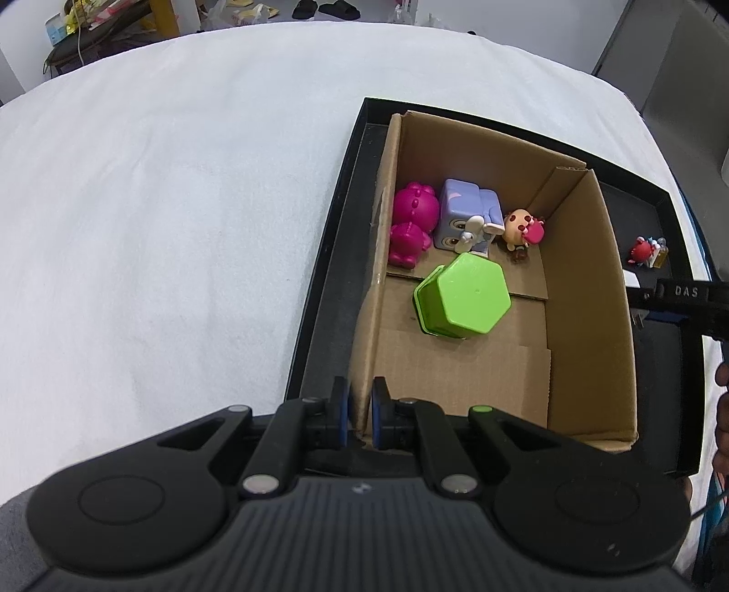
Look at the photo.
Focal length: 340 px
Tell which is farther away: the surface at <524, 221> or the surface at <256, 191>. surface at <256, 191>
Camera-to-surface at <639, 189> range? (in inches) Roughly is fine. 12
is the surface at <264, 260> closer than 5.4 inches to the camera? nope
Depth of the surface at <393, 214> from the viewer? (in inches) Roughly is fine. 9
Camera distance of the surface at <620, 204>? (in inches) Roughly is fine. 12
